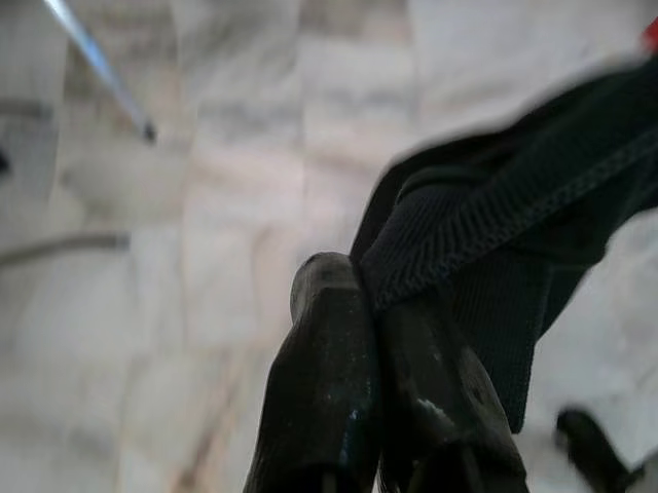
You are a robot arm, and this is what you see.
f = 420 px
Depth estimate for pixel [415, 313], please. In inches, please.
2.5 inches
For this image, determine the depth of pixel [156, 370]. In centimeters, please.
77.4 centimeters
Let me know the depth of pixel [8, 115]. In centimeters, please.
101.7 centimeters
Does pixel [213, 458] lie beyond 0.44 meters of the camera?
yep
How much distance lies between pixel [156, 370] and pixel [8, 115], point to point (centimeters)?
77.0 centimeters
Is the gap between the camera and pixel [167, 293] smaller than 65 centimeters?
nope
